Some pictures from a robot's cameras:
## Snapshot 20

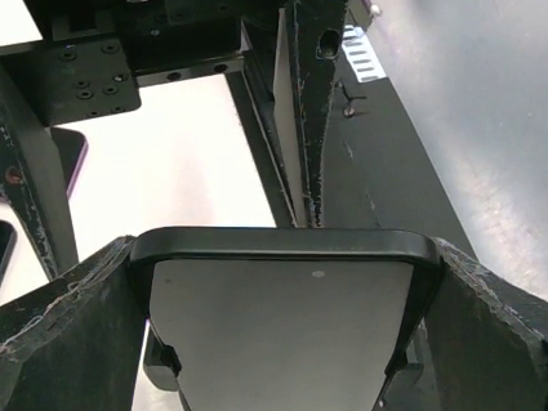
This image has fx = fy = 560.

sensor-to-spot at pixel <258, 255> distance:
0.120 m
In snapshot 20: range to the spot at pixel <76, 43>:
0.193 m
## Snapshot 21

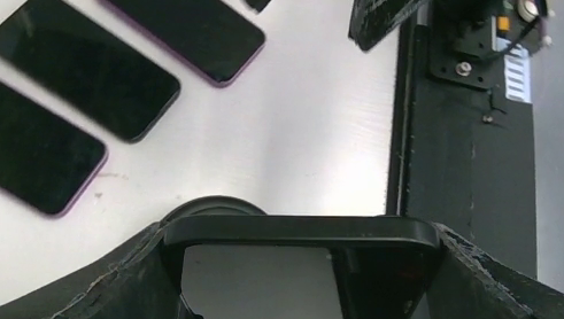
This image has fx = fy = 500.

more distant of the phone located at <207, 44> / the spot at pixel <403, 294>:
The phone located at <207, 44>
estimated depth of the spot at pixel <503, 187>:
0.455 m
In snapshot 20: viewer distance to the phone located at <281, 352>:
0.154 m
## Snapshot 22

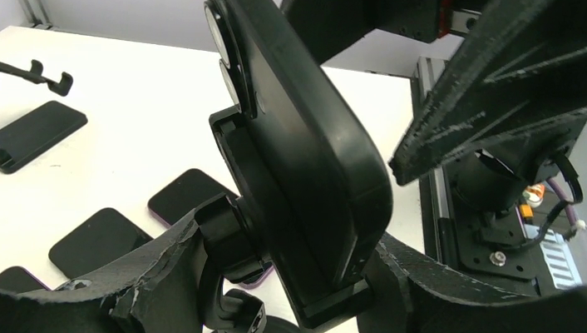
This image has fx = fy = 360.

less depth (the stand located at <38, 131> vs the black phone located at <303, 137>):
The black phone
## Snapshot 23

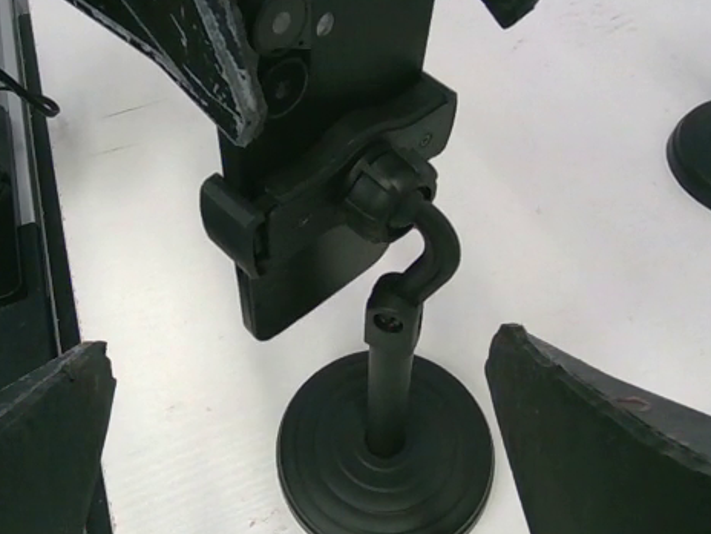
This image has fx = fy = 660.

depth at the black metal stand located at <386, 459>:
0.337 m
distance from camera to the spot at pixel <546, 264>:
0.425 m
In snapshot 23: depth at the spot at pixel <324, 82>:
0.173 m
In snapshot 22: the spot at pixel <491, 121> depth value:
0.124 m
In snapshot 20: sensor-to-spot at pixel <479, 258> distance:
0.451 m
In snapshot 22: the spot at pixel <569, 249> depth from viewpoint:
0.366 m
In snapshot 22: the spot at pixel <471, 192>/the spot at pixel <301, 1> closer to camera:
The spot at pixel <301, 1>
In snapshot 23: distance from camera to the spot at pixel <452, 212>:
0.452 m
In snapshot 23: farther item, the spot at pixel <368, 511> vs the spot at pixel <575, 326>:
The spot at pixel <575, 326>
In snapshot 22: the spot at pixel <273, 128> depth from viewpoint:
0.081 m
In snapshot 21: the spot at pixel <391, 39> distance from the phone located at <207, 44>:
0.180 m
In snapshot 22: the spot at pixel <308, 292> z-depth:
0.093 m
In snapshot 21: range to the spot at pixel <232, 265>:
0.125 m
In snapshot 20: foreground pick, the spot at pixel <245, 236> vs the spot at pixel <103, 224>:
The spot at pixel <245, 236>
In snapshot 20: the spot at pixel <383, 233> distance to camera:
0.123 m
